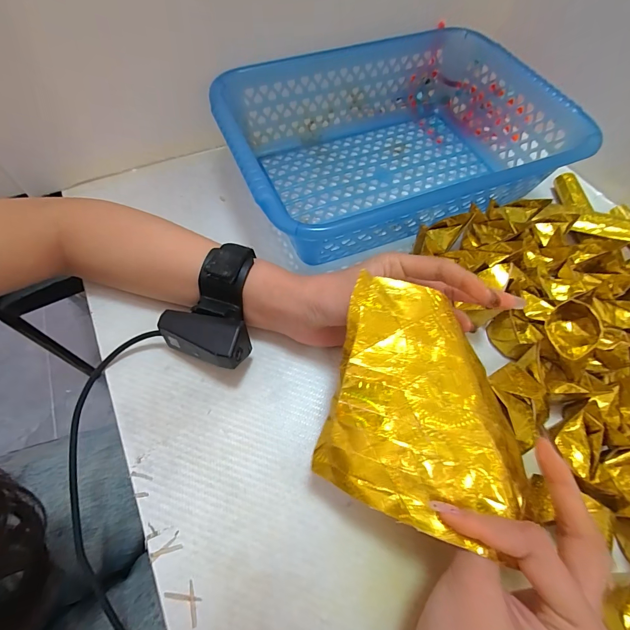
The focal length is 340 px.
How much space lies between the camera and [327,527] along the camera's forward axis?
23.4 centimetres

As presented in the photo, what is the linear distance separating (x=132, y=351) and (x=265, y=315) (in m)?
0.120

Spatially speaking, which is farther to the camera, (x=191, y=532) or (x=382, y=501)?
(x=191, y=532)

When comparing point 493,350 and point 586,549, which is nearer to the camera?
point 586,549

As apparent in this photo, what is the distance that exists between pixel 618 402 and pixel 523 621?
189mm

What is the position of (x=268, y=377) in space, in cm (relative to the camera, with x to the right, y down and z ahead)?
(-3.9, 5.2, 28.4)

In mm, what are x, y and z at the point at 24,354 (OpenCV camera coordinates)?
(-886, 122, 1038)

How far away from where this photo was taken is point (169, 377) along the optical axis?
279mm

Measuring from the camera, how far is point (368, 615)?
0.696 feet

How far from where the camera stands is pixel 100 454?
33.8 centimetres

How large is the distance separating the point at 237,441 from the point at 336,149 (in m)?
0.351

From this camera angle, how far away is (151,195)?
1.232 ft

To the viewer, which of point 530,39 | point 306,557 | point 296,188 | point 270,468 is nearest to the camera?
point 306,557

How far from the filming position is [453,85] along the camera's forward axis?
43.9 centimetres

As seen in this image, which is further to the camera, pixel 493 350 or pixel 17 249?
pixel 493 350

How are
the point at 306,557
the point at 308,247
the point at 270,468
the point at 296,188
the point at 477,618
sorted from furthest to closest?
the point at 296,188, the point at 308,247, the point at 270,468, the point at 306,557, the point at 477,618

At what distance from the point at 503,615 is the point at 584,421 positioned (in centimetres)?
15.7

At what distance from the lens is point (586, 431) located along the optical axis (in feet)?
0.817

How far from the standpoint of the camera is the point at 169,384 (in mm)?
277

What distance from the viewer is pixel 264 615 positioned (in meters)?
0.209

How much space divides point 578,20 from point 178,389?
66.7 centimetres

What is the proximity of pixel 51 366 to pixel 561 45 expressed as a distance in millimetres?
1385

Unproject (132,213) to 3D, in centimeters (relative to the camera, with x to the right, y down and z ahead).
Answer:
(-15.3, -8.5, 28.5)
